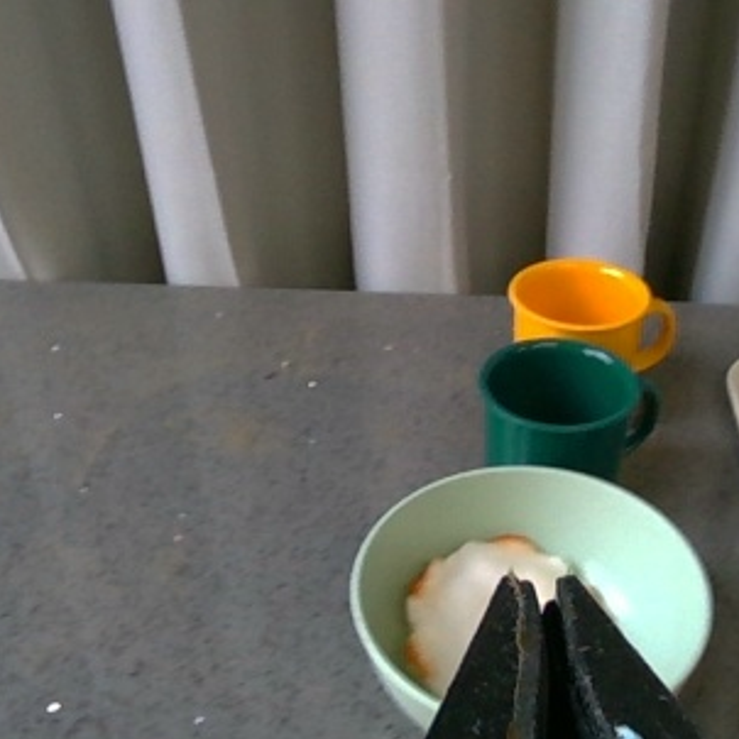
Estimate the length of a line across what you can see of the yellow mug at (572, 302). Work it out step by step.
Actual size ≈ 9.9 cm
Opposite edges: (510, 287), (674, 328)
Apparent size = √((674 − 510)² + (328 − 287)²) = 169 px
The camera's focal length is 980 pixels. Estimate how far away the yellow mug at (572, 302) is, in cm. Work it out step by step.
Depth = focal length × actual size / apparent size = 980 × 9.9 / 169 = 57.4 cm
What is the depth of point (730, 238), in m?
0.628
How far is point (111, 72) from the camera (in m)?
0.614
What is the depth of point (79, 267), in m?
0.679
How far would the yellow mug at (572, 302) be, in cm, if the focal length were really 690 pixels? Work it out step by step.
Depth = focal length × actual size / apparent size = 690 × 9.9 / 169 = 40.4 cm
